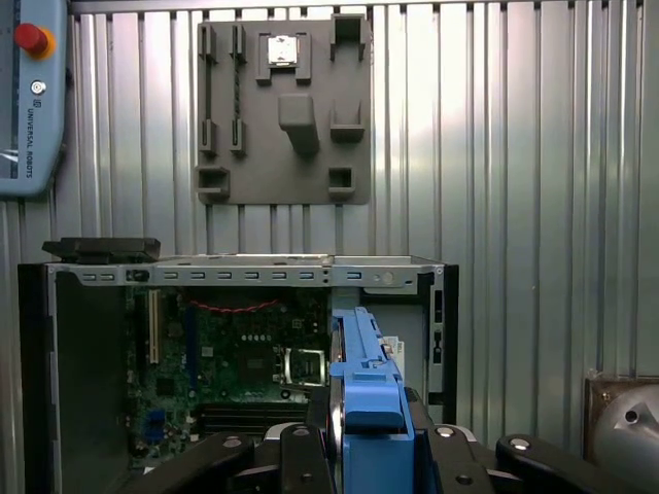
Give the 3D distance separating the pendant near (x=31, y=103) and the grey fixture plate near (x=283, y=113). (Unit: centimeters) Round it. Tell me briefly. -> 33 cm
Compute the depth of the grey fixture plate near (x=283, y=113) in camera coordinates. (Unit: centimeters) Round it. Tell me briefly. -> 35 cm from the camera.
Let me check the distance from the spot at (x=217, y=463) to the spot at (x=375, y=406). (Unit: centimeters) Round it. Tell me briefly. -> Looks like 5 cm.
